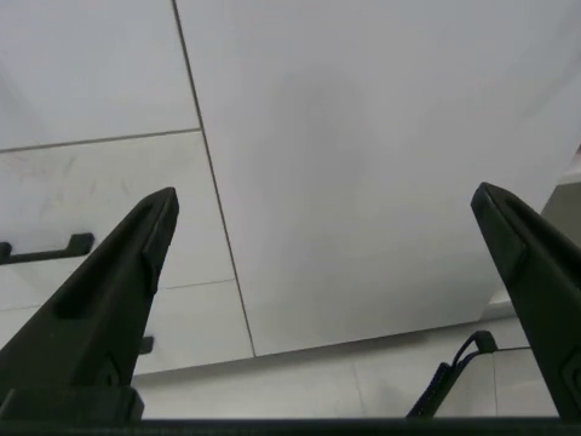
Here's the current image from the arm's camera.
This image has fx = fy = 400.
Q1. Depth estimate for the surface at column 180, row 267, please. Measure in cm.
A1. Approximately 43.7 centimetres.

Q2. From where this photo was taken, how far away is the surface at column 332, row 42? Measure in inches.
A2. Approximately 11.5 inches.

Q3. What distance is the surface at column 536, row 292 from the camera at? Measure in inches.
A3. Approximately 3.9 inches.

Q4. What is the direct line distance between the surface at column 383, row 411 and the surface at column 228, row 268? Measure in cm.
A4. Approximately 41.0 centimetres.

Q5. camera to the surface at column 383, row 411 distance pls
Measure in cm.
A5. Approximately 65.7 centimetres.

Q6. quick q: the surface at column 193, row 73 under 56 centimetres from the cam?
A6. Yes.

